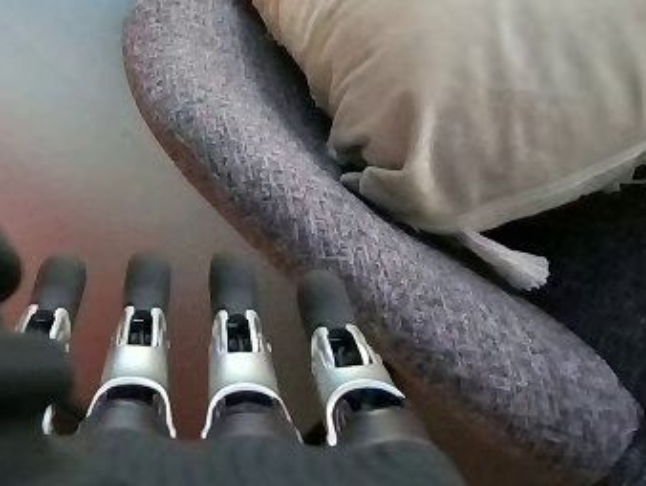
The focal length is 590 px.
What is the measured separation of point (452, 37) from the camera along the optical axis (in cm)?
40.8

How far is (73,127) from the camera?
80.2cm

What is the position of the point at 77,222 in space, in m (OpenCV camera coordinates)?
(-0.368, -0.024, 0.859)

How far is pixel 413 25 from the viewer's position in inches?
16.50

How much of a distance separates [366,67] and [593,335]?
0.753 feet

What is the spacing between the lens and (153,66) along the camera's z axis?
496 mm

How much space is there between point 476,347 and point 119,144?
0.625 meters

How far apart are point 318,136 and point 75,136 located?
476mm

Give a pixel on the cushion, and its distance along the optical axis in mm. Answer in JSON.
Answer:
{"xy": [559, 8], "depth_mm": 403}

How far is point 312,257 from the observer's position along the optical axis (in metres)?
0.378

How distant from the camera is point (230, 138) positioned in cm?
41.9

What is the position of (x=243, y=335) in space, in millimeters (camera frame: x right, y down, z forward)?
(-19, 21, 144)

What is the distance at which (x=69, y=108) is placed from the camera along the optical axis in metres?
0.789

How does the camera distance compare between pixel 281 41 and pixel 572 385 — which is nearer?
pixel 572 385

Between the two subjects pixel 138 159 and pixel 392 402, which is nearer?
pixel 392 402

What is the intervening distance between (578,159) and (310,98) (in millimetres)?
222

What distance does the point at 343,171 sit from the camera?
1.513 feet

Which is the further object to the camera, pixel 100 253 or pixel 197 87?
pixel 100 253
